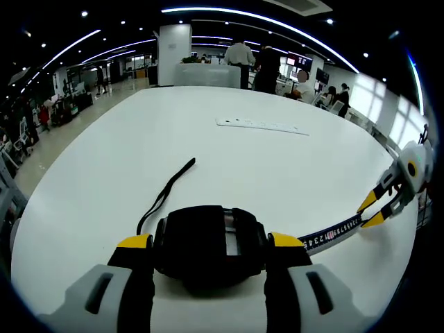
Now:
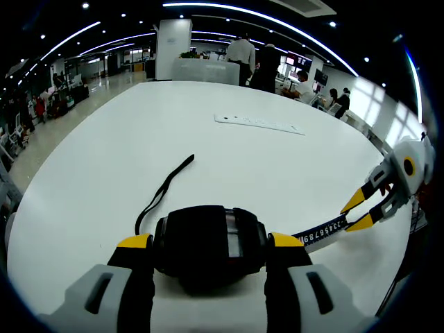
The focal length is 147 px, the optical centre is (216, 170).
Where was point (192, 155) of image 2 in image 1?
[193, 159]
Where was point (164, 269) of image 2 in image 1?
[163, 269]
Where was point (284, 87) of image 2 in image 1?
[286, 87]
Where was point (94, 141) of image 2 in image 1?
[98, 147]
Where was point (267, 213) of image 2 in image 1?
[269, 214]
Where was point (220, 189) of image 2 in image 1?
[221, 191]
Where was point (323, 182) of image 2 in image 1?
[327, 181]
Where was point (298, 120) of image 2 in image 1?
[301, 120]
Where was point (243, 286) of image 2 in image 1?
[243, 287]
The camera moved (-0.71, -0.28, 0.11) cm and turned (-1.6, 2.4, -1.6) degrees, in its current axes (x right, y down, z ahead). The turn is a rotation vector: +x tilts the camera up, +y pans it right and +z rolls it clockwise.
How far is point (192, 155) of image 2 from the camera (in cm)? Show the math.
Match in image 1: (193, 159)
Lens distortion: small
With the camera's turn undone = (193, 159) rotated by (1.6, -2.4, 1.6) degrees = (187, 154)
Parallax in x = 187 - 192 = -5 px, too small to triangulate
Depth by eye ~ 23.1 cm
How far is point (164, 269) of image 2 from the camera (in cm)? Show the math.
Match in image 1: (163, 269)
Lens distortion: too large to triangulate
Depth by eye ~ 7.6 cm
